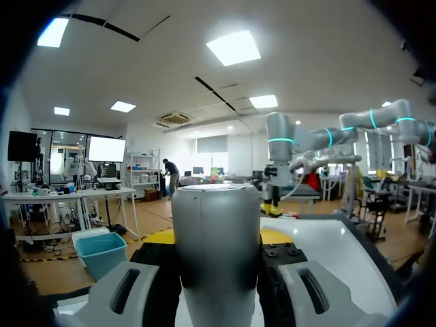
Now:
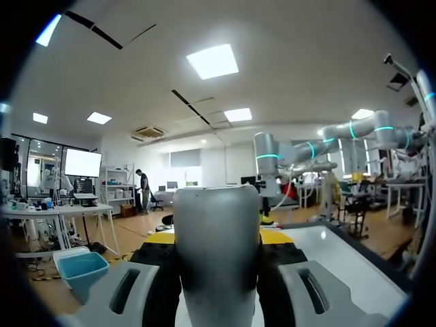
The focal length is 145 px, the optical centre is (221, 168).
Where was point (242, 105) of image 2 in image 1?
[267, 92]
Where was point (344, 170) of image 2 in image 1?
[369, 166]
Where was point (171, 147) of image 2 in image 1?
[197, 133]
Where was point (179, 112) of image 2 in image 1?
[204, 99]
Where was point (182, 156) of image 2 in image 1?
[208, 142]
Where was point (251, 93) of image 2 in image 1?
[275, 80]
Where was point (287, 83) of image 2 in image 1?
[311, 70]
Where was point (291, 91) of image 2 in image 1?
[316, 78]
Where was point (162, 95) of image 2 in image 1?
[185, 82]
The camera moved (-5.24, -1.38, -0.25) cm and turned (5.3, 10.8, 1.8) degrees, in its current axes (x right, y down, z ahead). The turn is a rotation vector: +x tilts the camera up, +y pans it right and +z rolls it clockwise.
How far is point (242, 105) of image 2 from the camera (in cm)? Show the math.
Match in image 1: (267, 92)
Lens distortion: too large to triangulate
Depth ≈ 293.8 cm
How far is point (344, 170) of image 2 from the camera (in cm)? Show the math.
Match in image 1: (369, 166)
Lens distortion: too large to triangulate
Depth ≈ 368.9 cm
